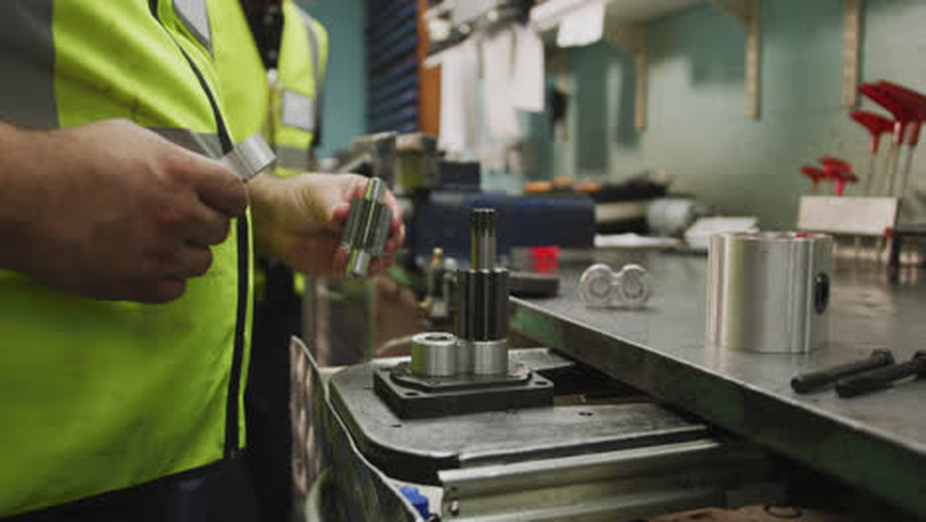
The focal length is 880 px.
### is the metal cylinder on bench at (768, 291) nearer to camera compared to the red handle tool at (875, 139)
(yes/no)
yes

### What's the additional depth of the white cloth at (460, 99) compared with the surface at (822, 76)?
1.01 metres

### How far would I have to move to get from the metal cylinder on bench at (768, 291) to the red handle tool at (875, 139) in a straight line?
0.80 metres

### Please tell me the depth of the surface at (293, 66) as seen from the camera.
1.34 metres

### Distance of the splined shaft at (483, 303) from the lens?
0.60 metres

